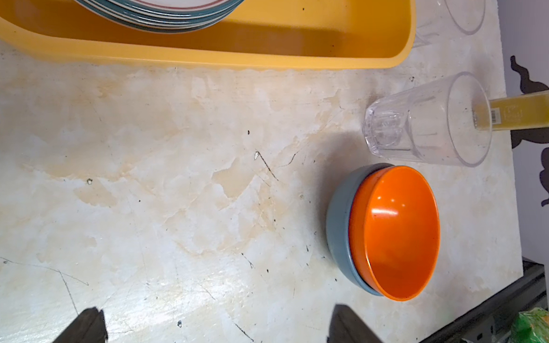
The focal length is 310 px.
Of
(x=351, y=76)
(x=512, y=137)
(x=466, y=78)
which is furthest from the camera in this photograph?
(x=512, y=137)

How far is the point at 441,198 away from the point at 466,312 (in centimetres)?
16.2

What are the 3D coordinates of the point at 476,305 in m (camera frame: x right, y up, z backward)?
(0.281, -0.178, -0.534)

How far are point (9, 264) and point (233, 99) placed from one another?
20.0 cm

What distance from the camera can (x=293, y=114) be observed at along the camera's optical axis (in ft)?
1.03

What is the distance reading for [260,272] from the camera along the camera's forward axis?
29.1cm

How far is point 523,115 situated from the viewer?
19.52 inches

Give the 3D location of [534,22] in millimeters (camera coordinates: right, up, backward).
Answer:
(441, 247, -629)

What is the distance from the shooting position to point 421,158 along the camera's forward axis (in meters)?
0.34

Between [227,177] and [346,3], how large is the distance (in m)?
0.23

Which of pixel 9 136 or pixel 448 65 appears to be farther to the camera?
pixel 448 65

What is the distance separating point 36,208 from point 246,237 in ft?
0.55

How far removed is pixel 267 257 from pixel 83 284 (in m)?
0.16

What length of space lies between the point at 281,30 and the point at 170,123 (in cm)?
14.4

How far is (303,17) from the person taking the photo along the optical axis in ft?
1.05

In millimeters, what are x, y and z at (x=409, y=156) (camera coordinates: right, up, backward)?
(133, 16, -355)

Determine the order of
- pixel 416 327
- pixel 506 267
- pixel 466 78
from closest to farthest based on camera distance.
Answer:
pixel 466 78, pixel 416 327, pixel 506 267

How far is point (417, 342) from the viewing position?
0.44m

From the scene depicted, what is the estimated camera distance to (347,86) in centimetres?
36.5

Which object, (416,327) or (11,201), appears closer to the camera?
(11,201)

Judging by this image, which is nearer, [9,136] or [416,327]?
[9,136]

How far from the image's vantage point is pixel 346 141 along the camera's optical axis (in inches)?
14.30

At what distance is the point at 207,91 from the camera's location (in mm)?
255
